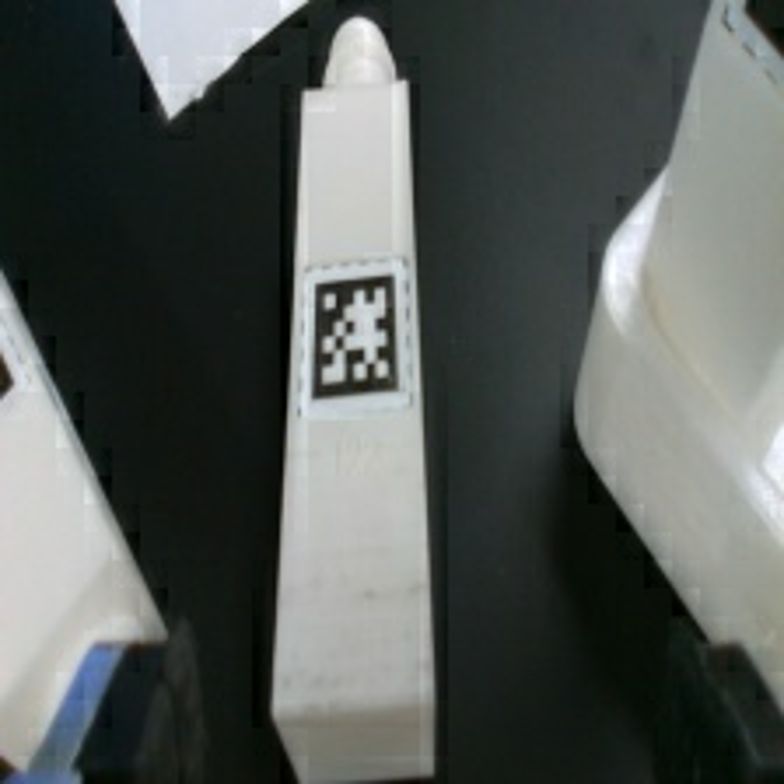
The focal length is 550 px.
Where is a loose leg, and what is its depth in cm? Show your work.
Position in the image: (355, 421)
Edges: (287, 397), (420, 401)
Span in pixels = √((420 − 287)² + (401 − 397)²) = 133 px
True span ≈ 2.9 cm
Distance from the camera = focal length × true span / span in pixels = 550 × 2.9 / 133 = 12.0 cm
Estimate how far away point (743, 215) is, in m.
0.10
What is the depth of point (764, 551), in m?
0.11
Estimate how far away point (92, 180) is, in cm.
19.5
